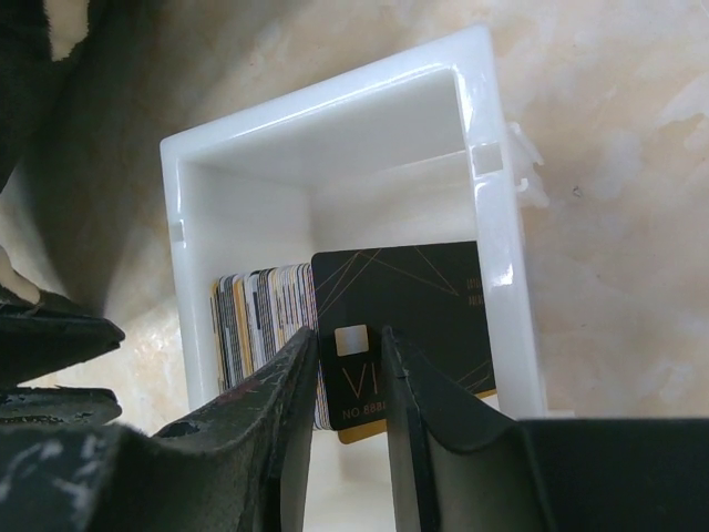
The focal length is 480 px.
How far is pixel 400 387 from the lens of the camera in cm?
9.8

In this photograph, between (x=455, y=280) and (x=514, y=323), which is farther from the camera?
(x=455, y=280)

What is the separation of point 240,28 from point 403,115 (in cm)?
15.3

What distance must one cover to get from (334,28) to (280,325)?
0.15m

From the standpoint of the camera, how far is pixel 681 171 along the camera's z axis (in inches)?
6.46

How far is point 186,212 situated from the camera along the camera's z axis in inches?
6.72

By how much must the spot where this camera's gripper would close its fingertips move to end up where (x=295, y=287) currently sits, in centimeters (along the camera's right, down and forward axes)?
(-1.8, -1.5, 0.5)

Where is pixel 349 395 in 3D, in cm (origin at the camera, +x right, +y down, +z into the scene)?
(-0.1, 3.8, 14.2)

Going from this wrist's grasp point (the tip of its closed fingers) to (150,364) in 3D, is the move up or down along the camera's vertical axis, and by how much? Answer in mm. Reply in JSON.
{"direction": "down", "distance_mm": 39}

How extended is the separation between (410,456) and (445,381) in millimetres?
21

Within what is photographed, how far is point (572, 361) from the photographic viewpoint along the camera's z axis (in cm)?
18.2

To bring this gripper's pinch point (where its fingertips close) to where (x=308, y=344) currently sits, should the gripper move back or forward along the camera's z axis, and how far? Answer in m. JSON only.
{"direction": "back", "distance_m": 0.023}

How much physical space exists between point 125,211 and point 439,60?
0.24 m

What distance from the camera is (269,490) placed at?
0.07m

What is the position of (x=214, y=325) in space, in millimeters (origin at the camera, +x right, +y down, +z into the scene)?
(-50, 21, 171)

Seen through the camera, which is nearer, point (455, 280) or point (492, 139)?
point (492, 139)

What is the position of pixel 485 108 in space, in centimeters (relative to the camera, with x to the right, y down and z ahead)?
(3.3, -4.0, 12.0)

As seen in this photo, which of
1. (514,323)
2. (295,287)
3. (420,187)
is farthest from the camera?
(420,187)

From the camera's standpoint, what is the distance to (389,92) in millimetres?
136

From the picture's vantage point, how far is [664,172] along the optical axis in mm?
167

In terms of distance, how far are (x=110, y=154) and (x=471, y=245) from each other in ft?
0.82

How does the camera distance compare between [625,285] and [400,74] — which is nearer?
[400,74]

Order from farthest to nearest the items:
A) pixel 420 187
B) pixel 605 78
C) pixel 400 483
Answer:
pixel 420 187, pixel 605 78, pixel 400 483

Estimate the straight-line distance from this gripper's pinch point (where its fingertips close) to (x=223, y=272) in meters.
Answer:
0.06

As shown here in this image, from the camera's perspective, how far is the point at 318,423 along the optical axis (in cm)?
14.1

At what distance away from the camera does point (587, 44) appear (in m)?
0.18

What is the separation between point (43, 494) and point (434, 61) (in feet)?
0.41
